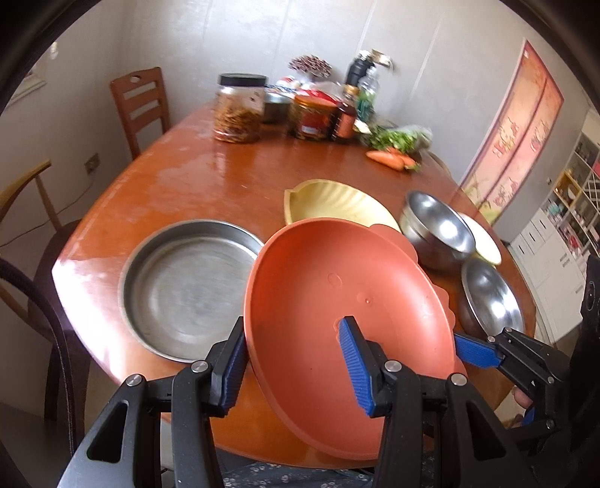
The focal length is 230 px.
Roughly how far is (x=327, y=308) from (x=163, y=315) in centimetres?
13.4

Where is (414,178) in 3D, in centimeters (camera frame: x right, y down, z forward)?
(29.2, -21.0, 49.3)

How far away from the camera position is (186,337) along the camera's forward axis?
0.161 metres

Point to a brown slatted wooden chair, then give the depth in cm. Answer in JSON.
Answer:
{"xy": [139, 105], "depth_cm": 69.9}

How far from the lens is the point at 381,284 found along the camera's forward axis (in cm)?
16.6

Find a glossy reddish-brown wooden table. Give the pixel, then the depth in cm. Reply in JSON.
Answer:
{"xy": [233, 176], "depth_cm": 31.8}

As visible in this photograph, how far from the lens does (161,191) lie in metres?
0.268

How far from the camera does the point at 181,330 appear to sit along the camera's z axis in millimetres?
164

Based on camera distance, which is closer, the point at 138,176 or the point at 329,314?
the point at 329,314

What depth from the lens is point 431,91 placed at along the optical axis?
92.5 centimetres

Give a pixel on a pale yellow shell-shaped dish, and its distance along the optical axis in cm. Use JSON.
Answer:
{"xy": [337, 207], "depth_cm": 30.9}

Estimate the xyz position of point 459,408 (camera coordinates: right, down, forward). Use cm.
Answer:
(5.3, 4.8, 5.0)

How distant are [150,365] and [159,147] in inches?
15.88

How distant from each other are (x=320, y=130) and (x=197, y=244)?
404mm

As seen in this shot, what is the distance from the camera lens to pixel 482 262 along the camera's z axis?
24.9cm

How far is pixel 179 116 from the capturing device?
3.288 feet

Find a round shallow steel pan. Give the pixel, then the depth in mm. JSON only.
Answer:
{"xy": [191, 285], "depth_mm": 191}

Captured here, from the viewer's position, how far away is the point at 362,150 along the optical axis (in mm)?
520

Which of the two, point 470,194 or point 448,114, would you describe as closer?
point 448,114

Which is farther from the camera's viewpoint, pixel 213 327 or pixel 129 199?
pixel 129 199

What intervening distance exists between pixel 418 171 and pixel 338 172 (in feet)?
1.025
